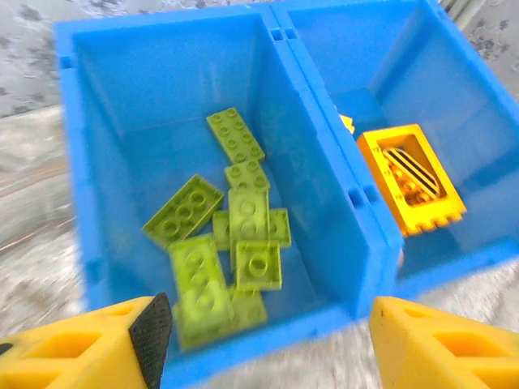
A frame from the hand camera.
How far is the blue bin seen at <81, 170> displaced sideways from the gripper fingers? No need to be exact.
Answer:
Left: 0.10 meters
Where is the blue bin seen at <81, 170> vertically relative to where my hand is pointing, in the wrist camera image? No need to be exact.
Answer:
Up: 0.01 meters
Report the distance the blue bin seen at <81, 170> lies ahead of the fingertips along the gripper's heading. No need to be exact.
Answer:
Approx. 0.09 meters
